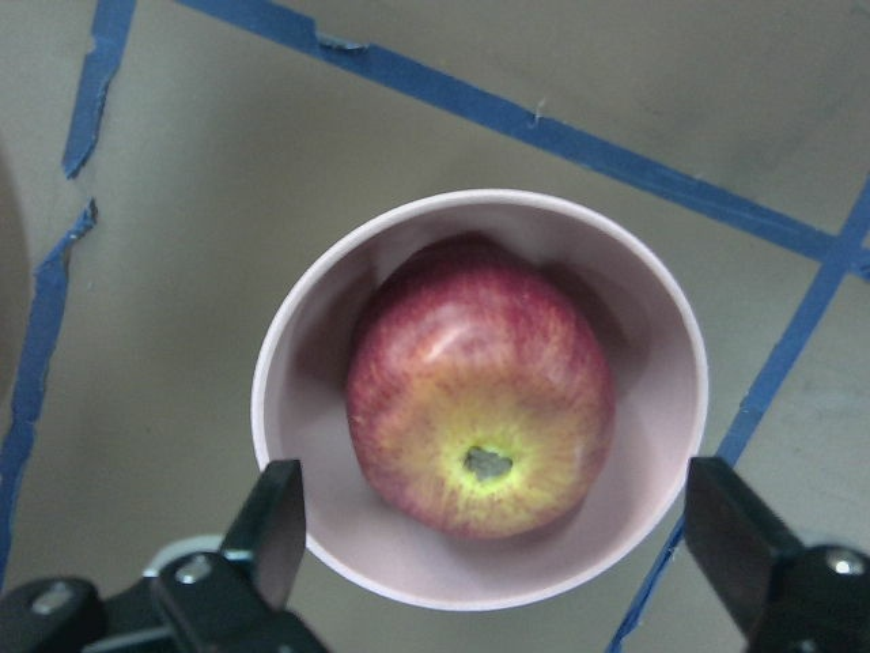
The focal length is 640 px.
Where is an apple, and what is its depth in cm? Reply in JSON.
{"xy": [479, 388], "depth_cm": 14.6}
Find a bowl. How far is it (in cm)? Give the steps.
Position in the image: (635, 306)
Endpoints: (376, 217), (589, 578)
Size in pixels = √((589 - 376)² + (578 - 217)²) = 419 px
Actual size ≈ 11.9 cm
Distance from the camera = focal length · actual size / size in pixels = 640 · 11.9 / 419 = 18.2 cm
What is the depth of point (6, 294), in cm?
20.1
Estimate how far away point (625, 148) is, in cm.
20.1
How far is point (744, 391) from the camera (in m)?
0.229
